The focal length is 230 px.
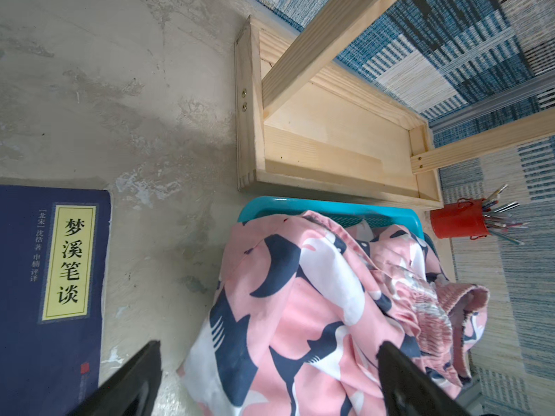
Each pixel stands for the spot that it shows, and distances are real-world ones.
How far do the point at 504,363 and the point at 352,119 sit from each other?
0.705m

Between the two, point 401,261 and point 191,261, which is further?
point 191,261

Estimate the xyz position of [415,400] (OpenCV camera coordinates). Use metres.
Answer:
(0.043, 0.057, 0.076)

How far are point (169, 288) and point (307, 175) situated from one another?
25.0 cm

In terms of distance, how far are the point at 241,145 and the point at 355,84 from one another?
0.334 m

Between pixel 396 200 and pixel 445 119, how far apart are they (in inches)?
18.70

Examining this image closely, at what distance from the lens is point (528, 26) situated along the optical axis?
0.496 m

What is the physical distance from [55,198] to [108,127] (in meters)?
0.083

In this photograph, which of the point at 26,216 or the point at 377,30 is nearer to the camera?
the point at 26,216

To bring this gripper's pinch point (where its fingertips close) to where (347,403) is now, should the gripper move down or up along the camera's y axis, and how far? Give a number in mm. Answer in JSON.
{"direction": "down", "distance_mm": 111}

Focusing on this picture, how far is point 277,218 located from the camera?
177mm

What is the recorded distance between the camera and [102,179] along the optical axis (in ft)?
0.765

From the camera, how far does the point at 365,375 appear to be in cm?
19.3

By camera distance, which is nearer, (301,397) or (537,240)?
(301,397)

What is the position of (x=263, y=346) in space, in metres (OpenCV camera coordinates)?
(-0.009, 0.078, 0.143)

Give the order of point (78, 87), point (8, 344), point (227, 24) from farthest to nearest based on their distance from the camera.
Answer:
point (227, 24) > point (78, 87) > point (8, 344)

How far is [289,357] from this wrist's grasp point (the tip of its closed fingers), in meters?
0.111

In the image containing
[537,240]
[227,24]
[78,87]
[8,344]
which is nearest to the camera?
[8,344]

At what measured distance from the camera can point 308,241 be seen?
0.158 m

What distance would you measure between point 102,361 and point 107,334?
0.021m

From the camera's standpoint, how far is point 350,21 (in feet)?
0.629

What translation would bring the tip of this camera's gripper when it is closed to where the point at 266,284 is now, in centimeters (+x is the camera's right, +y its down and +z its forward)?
(-0.6, -0.3, 5.0)

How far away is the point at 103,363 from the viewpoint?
0.704 feet

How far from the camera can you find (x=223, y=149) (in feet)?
1.025

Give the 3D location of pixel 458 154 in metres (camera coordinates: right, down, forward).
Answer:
(0.425, -0.120, 0.553)

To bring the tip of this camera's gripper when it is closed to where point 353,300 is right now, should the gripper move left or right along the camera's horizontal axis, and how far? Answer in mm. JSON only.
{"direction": "right", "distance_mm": 54}

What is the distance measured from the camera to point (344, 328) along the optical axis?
190 mm
